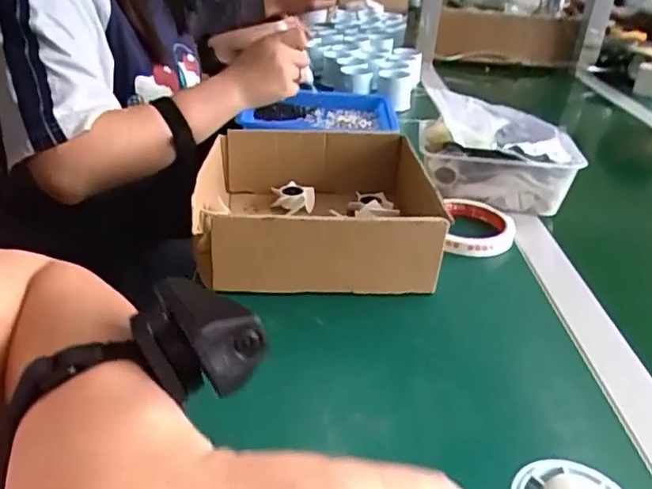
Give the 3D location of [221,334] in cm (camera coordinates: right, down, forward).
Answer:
(-4.0, 3.4, 22.5)

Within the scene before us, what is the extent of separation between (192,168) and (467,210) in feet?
0.992

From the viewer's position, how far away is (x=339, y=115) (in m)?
0.856

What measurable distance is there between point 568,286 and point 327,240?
36.2 cm

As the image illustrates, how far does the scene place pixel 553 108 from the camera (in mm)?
1387

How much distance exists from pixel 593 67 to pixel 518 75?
0.155 meters

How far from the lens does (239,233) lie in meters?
0.439

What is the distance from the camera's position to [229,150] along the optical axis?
58.2 cm

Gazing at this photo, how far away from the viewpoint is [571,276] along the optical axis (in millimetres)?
671

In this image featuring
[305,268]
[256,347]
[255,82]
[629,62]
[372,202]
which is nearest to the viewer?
[256,347]

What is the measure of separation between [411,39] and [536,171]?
66.2 centimetres

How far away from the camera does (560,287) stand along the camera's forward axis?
0.666 meters

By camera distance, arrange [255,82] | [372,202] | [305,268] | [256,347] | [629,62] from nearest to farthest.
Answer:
[256,347], [305,268], [372,202], [255,82], [629,62]

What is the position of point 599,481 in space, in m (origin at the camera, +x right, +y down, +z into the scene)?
(0.126, 0.109, 0.271)

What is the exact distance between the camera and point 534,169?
61.0cm

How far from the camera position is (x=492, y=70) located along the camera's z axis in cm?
121.9

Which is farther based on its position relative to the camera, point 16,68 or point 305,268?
point 16,68

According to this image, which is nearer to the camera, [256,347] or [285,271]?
[256,347]

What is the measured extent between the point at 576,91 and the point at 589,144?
84.4 cm

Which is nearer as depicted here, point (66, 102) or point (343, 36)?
point (66, 102)

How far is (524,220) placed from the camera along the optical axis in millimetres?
629

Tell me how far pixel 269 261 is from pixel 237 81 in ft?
0.903

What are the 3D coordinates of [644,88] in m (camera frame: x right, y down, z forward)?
(0.612, -0.300, 1.131)
